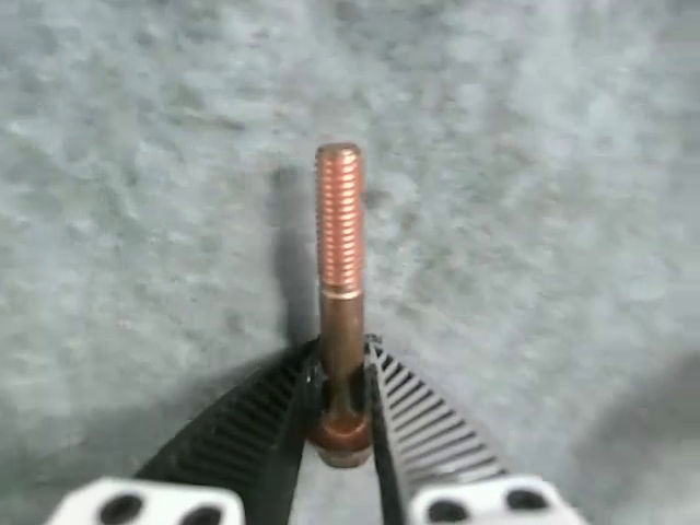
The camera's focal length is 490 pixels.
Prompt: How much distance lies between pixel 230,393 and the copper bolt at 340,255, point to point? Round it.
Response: Around 4 cm, point to point.

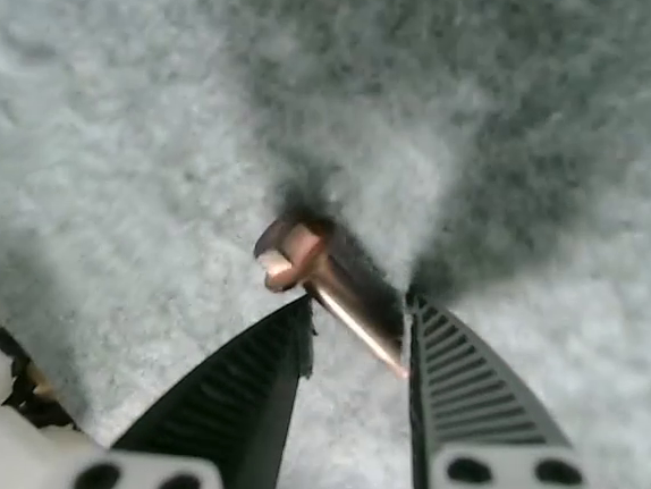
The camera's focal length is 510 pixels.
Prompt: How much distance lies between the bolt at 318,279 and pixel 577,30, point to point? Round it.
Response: Around 7 cm, point to point.

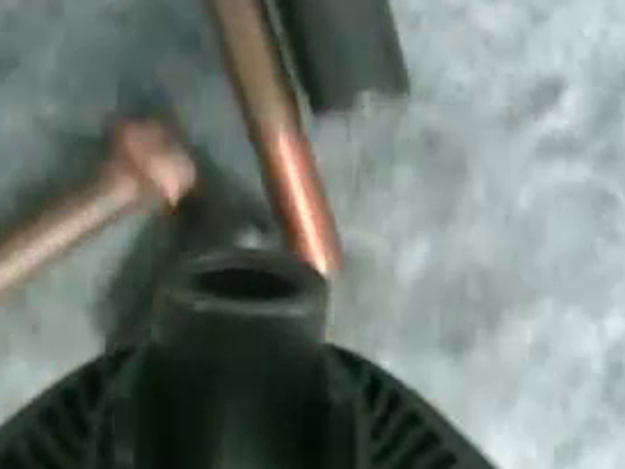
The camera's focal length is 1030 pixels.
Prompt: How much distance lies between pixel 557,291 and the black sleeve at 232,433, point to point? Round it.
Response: Around 9 cm, point to point.

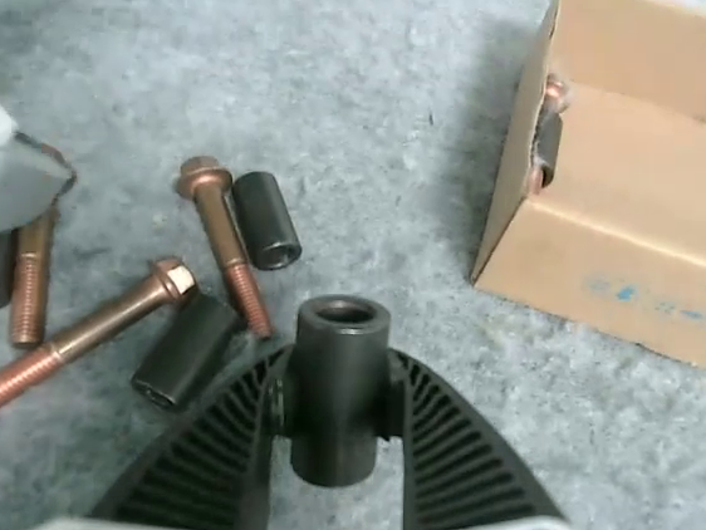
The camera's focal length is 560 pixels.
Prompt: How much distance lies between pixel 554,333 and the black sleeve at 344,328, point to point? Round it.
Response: Around 13 cm, point to point.

